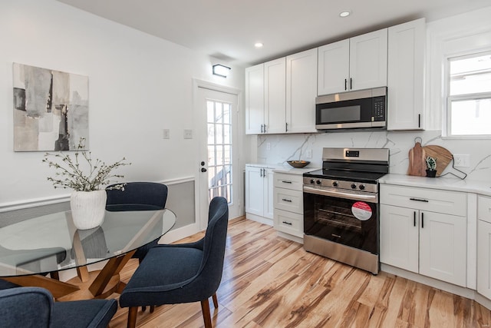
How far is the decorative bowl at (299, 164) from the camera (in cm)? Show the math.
Endpoints: (286, 162), (310, 162)
True size ≈ 33.5 cm
Size in pixels = 310 - 286 = 24 px
Focal length ≈ 240 px
Depth = focal length × true size / size in pixels = 240 × 33.5 / 24 = 335.0 cm
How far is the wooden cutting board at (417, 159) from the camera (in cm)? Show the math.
Endpoints: (418, 141), (416, 176)
True size ≈ 37.4 cm
Size in pixels = √((418 - 416)² + (176 - 141)²) = 35 px
Depth = focal length × true size / size in pixels = 240 × 37.4 / 35 = 256.5 cm
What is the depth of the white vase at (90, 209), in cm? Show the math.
Endpoints: (88, 191), (88, 229)
True size ≈ 24.3 cm
Size in pixels = 229 - 191 = 38 px
Depth = focal length × true size / size in pixels = 240 × 24.3 / 38 = 153.5 cm
